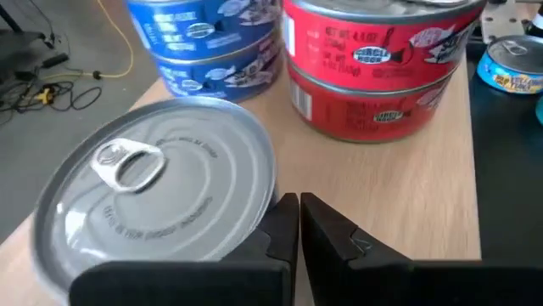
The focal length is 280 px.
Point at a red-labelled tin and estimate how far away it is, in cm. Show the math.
Pixel: (357, 116)
Endpoints: (292, 101), (434, 110)
Size in the image = √((434 - 292)² + (110 - 101)²) = 142 px
Physical size ≈ 6.8 cm
Depth = focal length × physical size / size in the image = 280 × 6.8 / 142 = 13.4 cm
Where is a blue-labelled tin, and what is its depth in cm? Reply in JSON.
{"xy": [231, 76], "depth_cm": 15.3}
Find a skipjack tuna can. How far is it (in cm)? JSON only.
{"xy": [379, 45], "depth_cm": 9.6}
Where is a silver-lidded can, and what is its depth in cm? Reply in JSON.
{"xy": [157, 195], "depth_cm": 10.9}
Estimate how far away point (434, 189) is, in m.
0.12
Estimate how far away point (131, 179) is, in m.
0.11
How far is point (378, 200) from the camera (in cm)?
11.7
